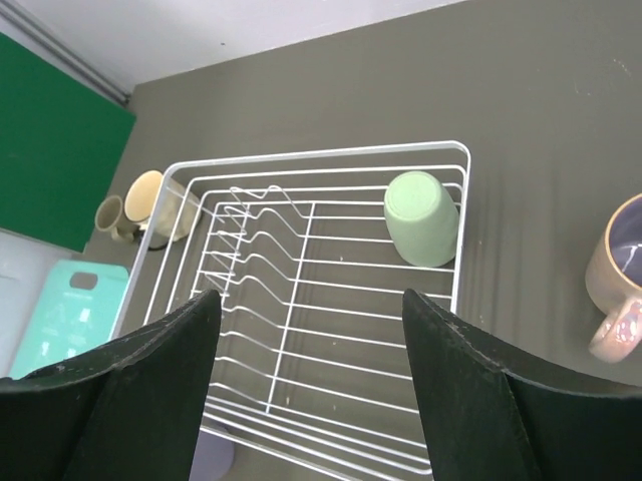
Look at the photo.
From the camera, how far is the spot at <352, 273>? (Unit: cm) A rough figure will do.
The spot at <352, 273> sits about 49 centimeters away.
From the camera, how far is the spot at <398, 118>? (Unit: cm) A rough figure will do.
The spot at <398, 118> sits about 54 centimeters away.
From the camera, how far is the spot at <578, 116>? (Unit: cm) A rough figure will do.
The spot at <578, 116> sits about 44 centimeters away.
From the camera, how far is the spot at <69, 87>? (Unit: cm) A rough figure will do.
The spot at <69, 87> sits about 73 centimeters away.
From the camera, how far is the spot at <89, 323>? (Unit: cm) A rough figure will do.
The spot at <89, 323> sits about 68 centimeters away.
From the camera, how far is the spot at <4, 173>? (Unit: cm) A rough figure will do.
The spot at <4, 173> sits about 65 centimeters away.
